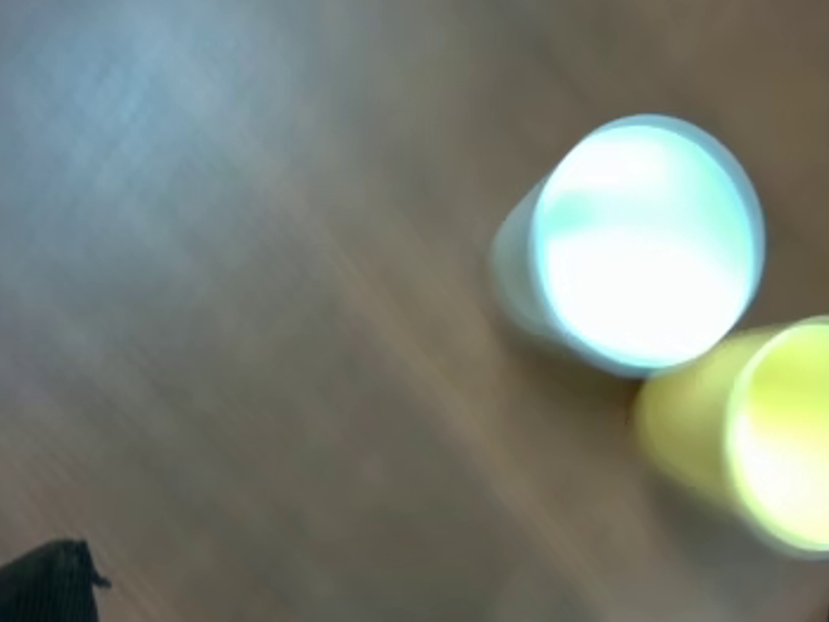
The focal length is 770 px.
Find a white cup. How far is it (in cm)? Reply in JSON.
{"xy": [628, 243], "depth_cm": 27.8}
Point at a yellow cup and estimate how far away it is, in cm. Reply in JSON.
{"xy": [782, 426], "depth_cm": 31.4}
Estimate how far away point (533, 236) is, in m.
0.239
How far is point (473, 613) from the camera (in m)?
0.309
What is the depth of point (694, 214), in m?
0.266
